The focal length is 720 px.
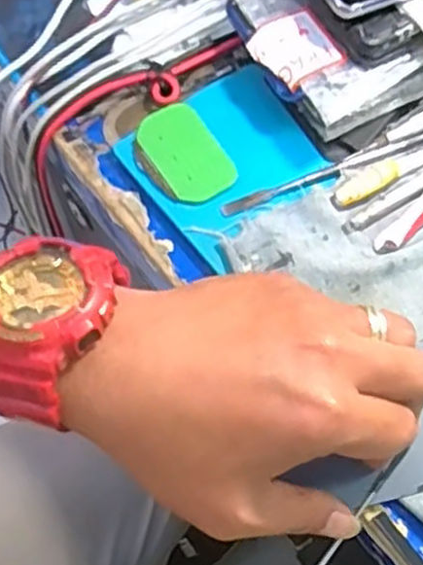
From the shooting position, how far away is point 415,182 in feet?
1.254

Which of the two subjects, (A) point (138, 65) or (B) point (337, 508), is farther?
(A) point (138, 65)

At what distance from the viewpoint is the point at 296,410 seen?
0.252 m

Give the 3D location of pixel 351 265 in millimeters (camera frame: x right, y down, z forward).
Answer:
(70, -8, 359)

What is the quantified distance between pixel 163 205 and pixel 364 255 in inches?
4.14

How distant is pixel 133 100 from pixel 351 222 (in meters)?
0.139

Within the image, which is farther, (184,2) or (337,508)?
(184,2)

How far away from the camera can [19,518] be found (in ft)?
1.674

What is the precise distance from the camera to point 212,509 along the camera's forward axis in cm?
26.3

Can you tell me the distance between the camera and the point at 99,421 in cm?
26.6

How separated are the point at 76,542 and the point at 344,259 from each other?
0.308m

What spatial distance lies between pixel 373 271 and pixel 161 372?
0.144m

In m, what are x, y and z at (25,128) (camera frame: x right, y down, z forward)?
(-0.099, -0.081, 0.431)

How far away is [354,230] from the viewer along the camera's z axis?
37.4cm

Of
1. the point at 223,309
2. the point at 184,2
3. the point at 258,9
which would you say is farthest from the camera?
the point at 184,2

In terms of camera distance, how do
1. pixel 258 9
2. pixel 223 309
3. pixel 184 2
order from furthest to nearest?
pixel 184 2
pixel 258 9
pixel 223 309

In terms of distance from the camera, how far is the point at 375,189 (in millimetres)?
383

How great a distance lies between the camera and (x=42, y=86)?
42.8 centimetres

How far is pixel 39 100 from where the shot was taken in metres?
0.428

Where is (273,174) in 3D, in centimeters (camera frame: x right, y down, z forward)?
(3.4, -5.5, 39.0)

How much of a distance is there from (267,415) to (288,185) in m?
0.168

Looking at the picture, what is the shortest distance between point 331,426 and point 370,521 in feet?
0.296
